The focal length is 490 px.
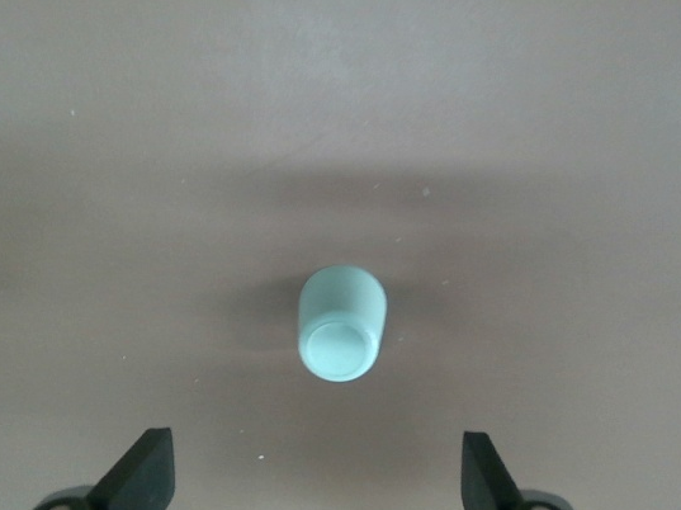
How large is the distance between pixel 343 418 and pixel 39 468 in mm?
312

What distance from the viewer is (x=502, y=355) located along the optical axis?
1.436 feet

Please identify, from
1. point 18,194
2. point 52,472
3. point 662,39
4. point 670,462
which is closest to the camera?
point 662,39

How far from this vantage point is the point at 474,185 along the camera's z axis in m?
0.396

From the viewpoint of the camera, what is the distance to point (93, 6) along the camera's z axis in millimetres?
373

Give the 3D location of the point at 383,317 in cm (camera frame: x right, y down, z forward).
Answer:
(3.6, 5.3, 41.0)

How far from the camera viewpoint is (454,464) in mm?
472

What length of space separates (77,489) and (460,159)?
48.9 centimetres

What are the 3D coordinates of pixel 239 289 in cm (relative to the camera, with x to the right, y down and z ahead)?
(-8.8, 3.1, 43.1)

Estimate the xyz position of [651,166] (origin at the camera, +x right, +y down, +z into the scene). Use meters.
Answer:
(0.250, -0.071, 0.386)

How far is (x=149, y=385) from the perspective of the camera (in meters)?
0.462

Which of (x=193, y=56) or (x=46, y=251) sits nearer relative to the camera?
(x=193, y=56)

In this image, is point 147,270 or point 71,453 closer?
point 147,270

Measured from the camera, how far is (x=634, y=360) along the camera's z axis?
0.433 meters

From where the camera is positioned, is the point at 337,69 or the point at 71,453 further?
the point at 71,453

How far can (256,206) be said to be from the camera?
41.0 cm

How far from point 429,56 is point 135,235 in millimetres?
281

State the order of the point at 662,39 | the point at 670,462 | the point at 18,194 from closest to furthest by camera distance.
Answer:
1. the point at 662,39
2. the point at 18,194
3. the point at 670,462

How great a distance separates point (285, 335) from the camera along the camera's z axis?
442mm

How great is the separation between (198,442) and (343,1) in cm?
41.1

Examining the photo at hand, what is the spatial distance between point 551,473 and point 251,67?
462 millimetres

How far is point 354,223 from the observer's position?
410 mm

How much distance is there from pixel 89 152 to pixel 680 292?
512 mm
